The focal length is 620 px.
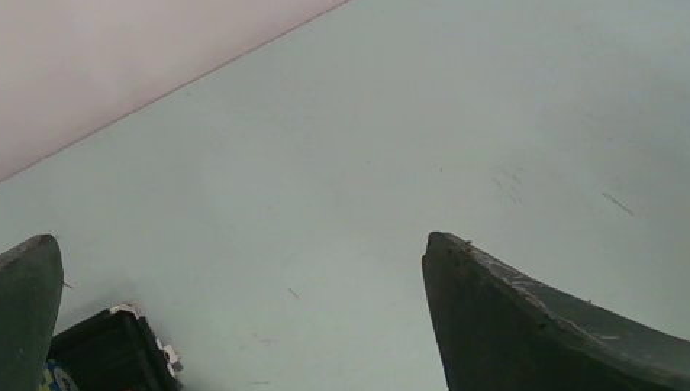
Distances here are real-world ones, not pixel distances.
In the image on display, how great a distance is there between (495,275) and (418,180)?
1.242 ft

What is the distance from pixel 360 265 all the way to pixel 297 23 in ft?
0.91

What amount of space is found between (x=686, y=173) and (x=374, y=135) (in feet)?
0.74

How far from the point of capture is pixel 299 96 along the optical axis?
1.807 feet

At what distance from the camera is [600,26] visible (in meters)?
0.59

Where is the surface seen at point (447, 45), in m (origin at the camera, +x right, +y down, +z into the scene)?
(0.091, -0.137, 0.583)

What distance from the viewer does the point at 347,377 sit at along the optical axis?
0.40 meters

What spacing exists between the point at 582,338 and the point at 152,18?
487 mm

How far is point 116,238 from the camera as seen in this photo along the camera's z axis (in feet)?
1.53

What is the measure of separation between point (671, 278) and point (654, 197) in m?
0.07

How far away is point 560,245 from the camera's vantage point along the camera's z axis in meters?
0.46

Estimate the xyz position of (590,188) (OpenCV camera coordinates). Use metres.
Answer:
(0.176, -0.005, 0.486)

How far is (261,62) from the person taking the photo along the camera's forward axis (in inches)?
22.74

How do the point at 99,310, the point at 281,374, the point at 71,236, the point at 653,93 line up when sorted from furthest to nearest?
1. the point at 653,93
2. the point at 71,236
3. the point at 99,310
4. the point at 281,374

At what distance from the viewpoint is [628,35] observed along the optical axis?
0.58m

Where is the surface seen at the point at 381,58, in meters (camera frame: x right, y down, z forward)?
(0.032, -0.125, 0.576)

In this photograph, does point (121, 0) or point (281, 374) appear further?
point (121, 0)

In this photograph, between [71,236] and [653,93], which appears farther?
[653,93]

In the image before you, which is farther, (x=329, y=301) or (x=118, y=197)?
(x=118, y=197)

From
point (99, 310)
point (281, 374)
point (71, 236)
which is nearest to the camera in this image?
point (281, 374)

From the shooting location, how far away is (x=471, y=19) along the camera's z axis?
0.60 meters

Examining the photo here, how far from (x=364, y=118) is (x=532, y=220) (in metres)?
0.16

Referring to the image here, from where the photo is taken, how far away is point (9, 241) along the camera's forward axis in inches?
18.36
